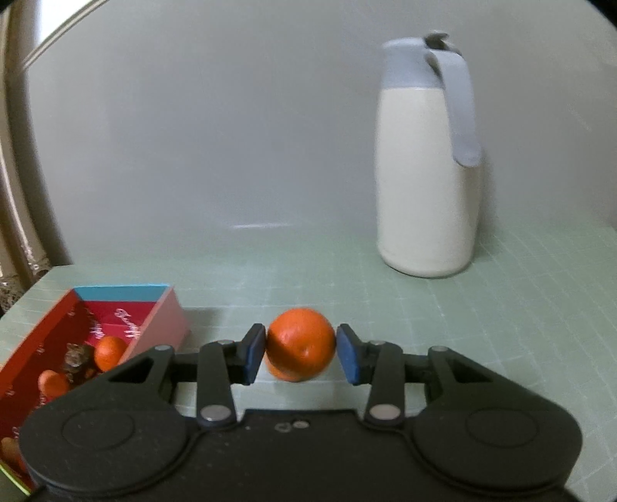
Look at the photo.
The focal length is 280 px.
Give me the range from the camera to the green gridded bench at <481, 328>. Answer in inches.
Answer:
Approximately 9.0 in.
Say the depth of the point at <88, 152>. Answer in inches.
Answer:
16.5 in, roughly.
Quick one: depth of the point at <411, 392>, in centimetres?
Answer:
17.4 cm or so.
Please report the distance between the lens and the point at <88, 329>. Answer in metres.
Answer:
It's roughly 0.286 m from the lens.
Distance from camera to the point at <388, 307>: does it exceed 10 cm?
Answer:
Yep.
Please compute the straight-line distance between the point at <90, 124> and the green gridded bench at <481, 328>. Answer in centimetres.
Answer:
Looks like 67.8 cm.
